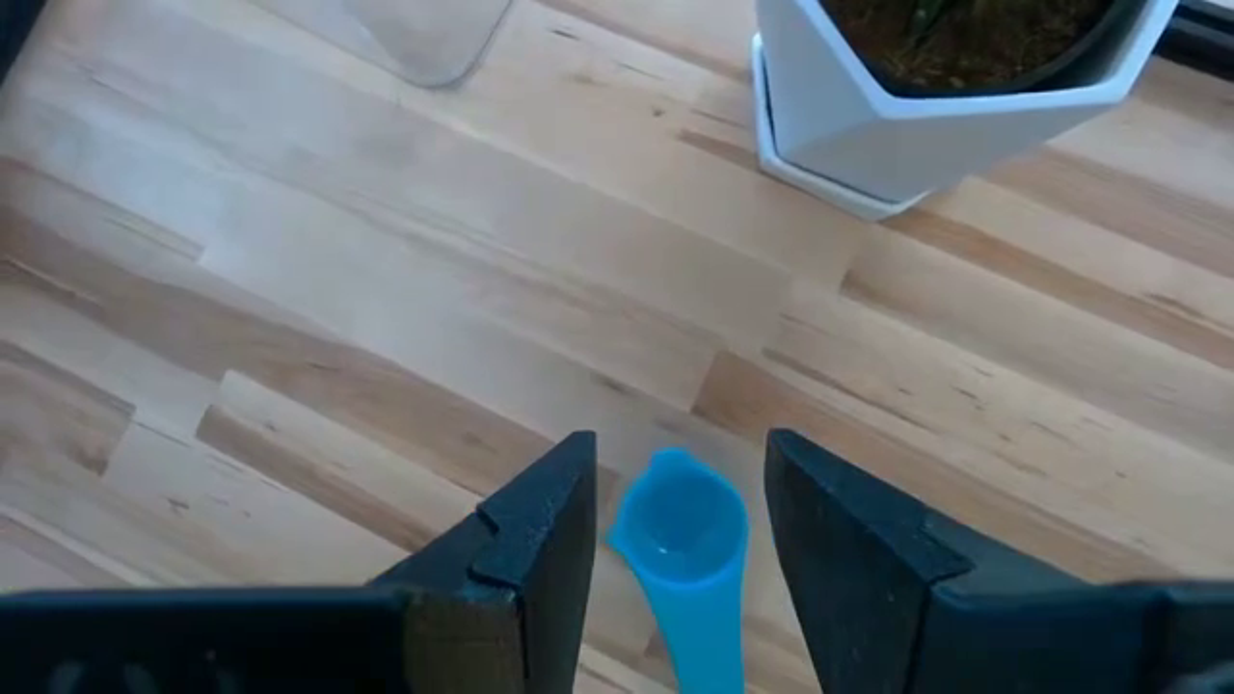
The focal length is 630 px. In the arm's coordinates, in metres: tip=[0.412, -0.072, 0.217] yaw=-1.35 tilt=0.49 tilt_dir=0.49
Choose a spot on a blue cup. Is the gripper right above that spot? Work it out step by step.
Blue cup: pixel (679, 536)
Going straight down, the gripper lands at: (710, 429)
Offset right in the image ≈ -0.016 m
Offset up in the image ≈ -0.054 m
Image right, in the arm's axes = (cos(yaw), sin(yaw)) = (cos(-1.35), sin(-1.35)) = (0.219, -0.976)
Image up, in the arm's axes = (-sin(yaw), cos(yaw)) = (0.976, 0.219)
Move = offset right × image right + offset up × image up = -0.016 × (0.219, -0.976) + (-0.054) × (0.976, 0.219) = (-0.056, 0.004) m
New position = tip + move = (0.412, -0.072) + (-0.056, 0.004) = (0.356, -0.068) m
Distance to move = √((-0.056)² + 0.004²) = 0.056 m
Lined up (within 0.02 m)? 0.056 ≥ 0.02, so no
